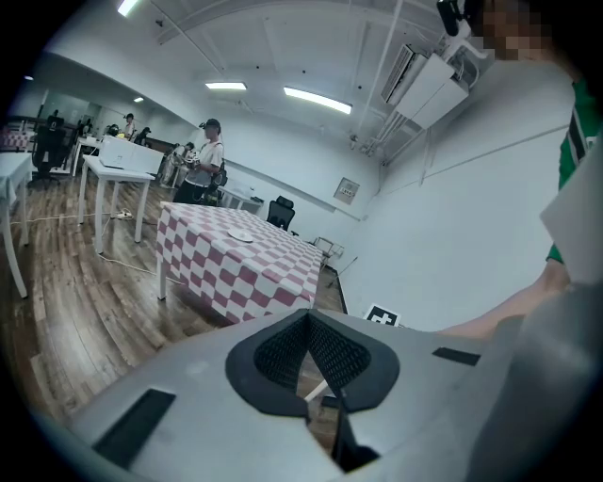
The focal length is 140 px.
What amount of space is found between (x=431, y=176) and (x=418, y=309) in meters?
1.468

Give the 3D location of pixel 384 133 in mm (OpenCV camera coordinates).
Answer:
(1468, -1961, 2032)

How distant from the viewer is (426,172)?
4.432 feet

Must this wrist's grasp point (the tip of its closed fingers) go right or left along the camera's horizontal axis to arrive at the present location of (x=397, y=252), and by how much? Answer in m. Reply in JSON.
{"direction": "right", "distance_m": 1.016}

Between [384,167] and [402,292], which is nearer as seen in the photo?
[402,292]

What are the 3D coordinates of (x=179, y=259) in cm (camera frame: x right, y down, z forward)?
(-66.0, 10.1, 60.9)

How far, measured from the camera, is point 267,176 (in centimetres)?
325.2

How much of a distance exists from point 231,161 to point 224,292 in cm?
386.6

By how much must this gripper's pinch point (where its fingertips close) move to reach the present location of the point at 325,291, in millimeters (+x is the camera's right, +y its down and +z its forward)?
(349, 813, 2207)

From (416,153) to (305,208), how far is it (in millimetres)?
2468

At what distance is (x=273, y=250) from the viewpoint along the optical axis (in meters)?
0.816

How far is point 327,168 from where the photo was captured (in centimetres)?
311.1

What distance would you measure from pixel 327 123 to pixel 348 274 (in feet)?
10.664

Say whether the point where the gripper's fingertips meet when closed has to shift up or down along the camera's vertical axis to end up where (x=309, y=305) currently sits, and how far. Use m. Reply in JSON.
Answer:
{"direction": "down", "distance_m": 0.199}

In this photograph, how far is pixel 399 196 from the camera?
1.929 meters

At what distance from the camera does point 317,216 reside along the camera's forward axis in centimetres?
331.7

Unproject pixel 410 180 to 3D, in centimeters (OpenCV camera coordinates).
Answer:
(156.4, -88.9, 173.1)

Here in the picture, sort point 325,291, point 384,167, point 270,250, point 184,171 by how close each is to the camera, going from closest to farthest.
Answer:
point 270,250, point 325,291, point 384,167, point 184,171

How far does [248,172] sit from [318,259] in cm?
322.7

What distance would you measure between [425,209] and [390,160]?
220.9 centimetres

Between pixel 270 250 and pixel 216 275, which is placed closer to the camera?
pixel 216 275

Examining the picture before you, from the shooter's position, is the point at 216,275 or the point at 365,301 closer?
the point at 216,275

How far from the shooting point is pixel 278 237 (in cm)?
113.8

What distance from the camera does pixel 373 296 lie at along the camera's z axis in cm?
145.1

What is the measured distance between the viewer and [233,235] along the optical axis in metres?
0.700

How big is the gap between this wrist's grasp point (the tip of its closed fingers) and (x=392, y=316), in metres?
0.223

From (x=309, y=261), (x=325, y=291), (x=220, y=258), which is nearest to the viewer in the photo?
(x=220, y=258)
